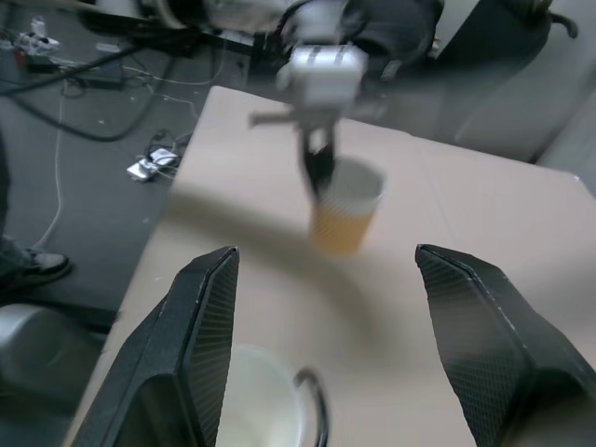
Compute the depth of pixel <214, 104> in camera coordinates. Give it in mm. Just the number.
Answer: 620
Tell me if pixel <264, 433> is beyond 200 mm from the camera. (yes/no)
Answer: yes
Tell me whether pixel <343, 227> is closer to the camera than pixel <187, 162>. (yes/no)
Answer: yes
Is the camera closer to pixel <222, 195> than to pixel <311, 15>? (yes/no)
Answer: no
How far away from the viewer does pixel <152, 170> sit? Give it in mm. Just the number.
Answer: 1561
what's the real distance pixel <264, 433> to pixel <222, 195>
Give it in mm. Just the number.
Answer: 277
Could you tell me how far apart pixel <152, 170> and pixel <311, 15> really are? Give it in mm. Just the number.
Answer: 1401
